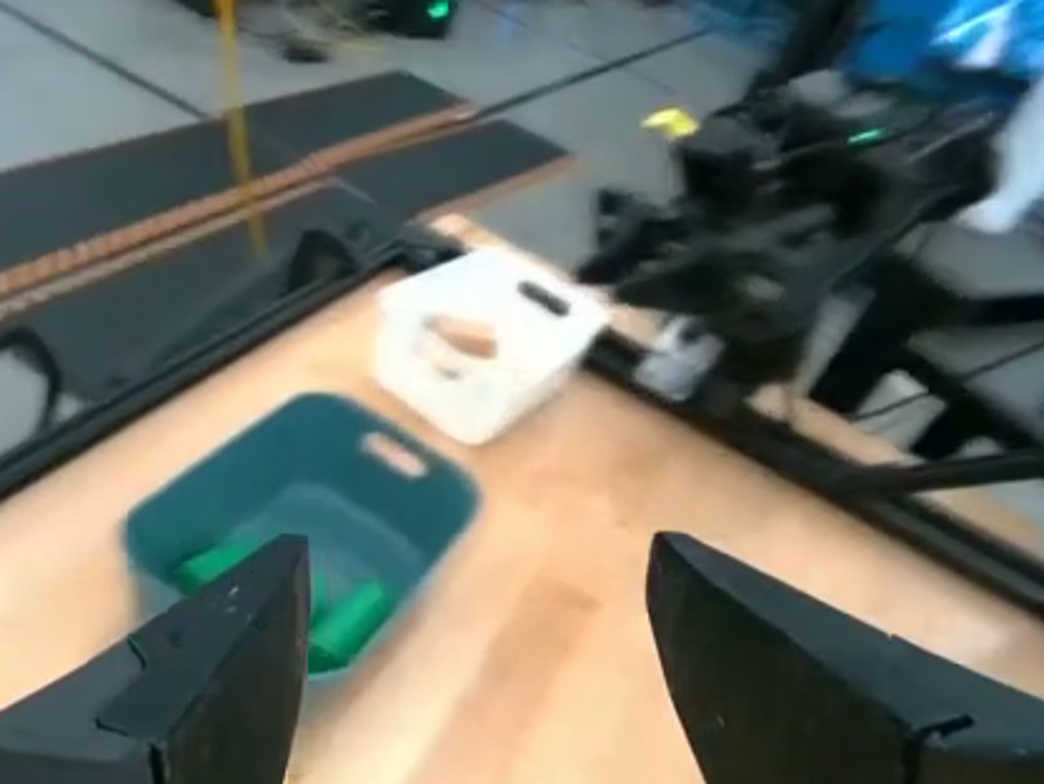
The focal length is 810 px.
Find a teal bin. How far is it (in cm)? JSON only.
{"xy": [321, 474], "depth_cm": 56.6}
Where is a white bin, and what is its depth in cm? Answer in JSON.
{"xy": [471, 394], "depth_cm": 64.3}
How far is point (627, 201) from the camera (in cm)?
59.3
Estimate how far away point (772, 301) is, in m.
0.520
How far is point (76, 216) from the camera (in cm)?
221.2
